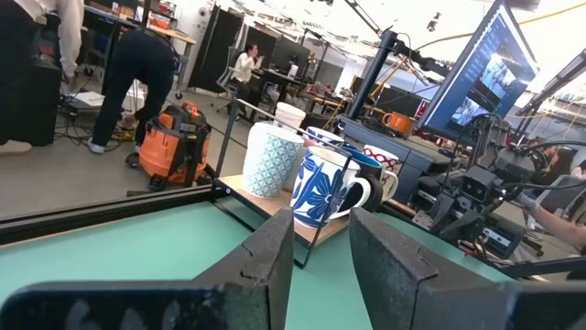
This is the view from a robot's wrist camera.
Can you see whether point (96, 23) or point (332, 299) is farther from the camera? Point (96, 23) is the farther one.
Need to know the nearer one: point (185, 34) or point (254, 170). The closer one is point (254, 170).
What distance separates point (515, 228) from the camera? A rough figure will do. Roughly 50 centimeters from the viewpoint.
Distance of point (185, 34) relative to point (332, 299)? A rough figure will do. Close to 390 centimeters.
